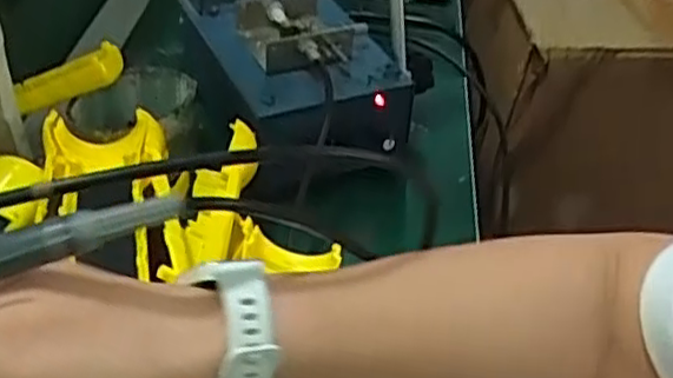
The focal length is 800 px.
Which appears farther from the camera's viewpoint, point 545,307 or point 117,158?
point 117,158

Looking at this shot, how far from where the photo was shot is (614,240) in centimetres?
35.2

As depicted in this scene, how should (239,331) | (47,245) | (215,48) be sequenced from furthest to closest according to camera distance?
(215,48)
(239,331)
(47,245)

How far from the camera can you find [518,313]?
32.7 cm

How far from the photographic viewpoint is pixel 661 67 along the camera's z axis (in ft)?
2.050

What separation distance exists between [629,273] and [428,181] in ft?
0.751

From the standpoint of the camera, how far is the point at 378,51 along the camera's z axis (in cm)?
55.1

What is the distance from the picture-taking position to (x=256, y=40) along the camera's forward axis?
55.7 cm

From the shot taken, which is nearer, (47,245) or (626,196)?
(47,245)

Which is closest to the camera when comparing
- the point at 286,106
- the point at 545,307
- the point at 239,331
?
the point at 239,331

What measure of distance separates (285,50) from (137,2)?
263 mm

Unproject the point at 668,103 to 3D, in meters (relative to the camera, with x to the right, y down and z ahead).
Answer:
(0.261, -0.068, 0.640)

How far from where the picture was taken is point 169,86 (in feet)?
1.837

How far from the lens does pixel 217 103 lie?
55.5 cm

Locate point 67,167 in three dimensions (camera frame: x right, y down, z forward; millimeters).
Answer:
(-151, -12, 440)

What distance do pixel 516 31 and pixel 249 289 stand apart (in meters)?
0.546

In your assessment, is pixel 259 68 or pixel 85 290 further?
pixel 259 68

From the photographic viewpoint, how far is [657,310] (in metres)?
0.309

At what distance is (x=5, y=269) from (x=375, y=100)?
31.0cm

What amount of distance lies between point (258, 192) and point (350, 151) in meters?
0.066

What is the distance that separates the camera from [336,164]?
52.5 centimetres

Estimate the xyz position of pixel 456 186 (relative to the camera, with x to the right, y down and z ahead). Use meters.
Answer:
(0.083, -0.002, 0.555)

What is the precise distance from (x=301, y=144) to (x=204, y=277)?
9.01 inches
